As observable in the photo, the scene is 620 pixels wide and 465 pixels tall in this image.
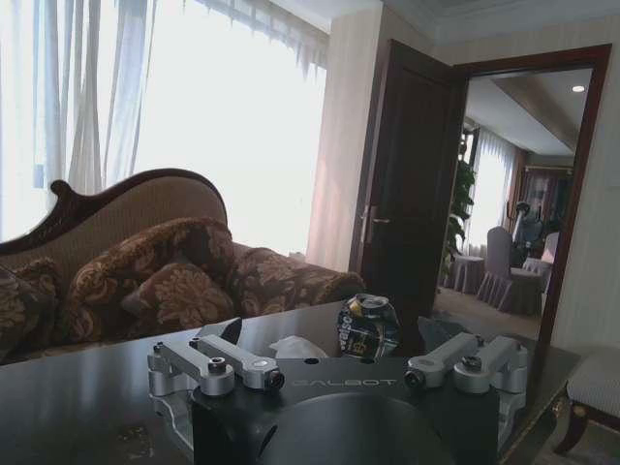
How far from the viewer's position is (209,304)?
150.7 centimetres

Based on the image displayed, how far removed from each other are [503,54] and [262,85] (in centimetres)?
167.0

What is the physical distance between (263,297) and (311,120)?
2111 millimetres

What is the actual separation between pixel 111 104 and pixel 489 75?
2.40 metres

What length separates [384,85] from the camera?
88.52 inches

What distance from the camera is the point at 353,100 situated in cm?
244.9

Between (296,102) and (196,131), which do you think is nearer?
(196,131)

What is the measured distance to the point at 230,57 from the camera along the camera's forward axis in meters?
2.63

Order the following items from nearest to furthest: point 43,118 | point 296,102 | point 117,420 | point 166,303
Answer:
1. point 117,420
2. point 166,303
3. point 43,118
4. point 296,102

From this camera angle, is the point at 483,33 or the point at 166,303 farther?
the point at 483,33

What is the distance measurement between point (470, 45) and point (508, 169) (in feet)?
8.05

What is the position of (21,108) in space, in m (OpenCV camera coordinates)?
(-1.406, -0.621, 1.839)

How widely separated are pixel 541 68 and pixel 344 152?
4.307 ft

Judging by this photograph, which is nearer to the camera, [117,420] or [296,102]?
[117,420]

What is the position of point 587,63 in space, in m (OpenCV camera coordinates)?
(1.582, -0.996, 2.175)

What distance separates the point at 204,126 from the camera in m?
2.57

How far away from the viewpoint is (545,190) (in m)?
4.71

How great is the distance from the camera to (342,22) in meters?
2.51

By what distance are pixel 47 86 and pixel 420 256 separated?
243.0 cm

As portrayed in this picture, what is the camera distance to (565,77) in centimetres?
235.4

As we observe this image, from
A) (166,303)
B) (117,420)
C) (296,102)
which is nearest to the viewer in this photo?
(117,420)

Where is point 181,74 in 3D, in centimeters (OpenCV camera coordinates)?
(-82.0, -102.8, 239.8)

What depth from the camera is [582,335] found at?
2.21 metres
